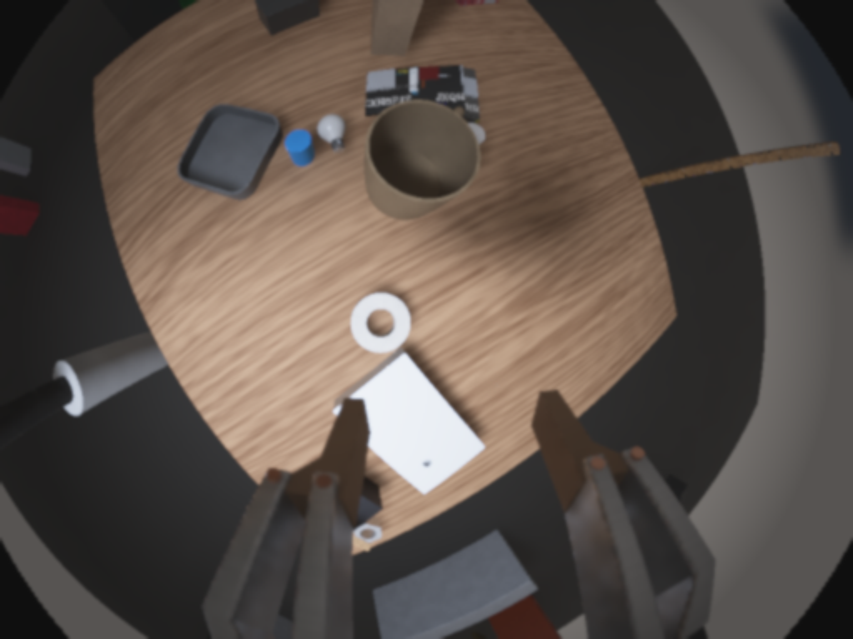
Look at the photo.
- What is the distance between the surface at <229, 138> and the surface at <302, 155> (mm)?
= 116
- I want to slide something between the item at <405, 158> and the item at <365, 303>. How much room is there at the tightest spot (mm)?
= 83
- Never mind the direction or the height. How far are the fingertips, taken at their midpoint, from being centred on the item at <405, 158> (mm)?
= 164
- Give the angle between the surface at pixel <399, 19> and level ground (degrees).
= 90
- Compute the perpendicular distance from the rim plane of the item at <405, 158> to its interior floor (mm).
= 99
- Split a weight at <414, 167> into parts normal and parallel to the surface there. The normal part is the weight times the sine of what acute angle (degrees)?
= 90
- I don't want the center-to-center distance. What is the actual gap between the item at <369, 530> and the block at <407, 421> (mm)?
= 91
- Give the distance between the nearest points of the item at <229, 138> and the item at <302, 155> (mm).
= 21
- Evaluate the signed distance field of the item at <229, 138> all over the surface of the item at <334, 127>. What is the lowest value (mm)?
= 44
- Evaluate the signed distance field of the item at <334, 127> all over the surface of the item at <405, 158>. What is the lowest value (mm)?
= 32
